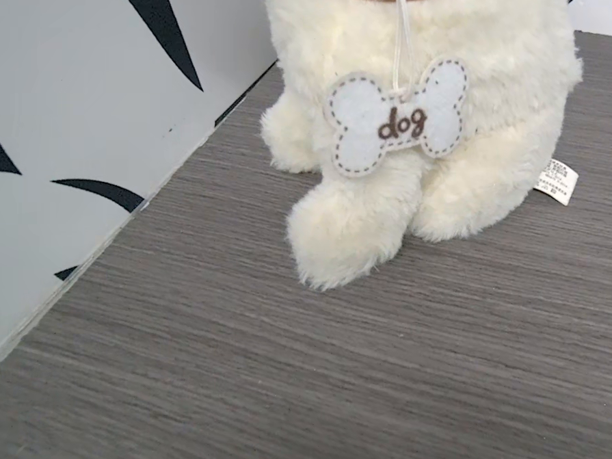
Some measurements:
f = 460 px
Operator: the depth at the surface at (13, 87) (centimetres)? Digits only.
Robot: 29.5
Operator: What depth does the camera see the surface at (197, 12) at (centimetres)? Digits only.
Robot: 38.7
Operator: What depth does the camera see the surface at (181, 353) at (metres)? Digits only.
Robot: 0.198
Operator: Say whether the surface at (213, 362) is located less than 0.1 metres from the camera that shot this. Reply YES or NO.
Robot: NO
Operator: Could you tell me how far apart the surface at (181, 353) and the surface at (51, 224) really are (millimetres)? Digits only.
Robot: 163
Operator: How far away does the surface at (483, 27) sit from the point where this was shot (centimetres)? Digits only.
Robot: 16.5
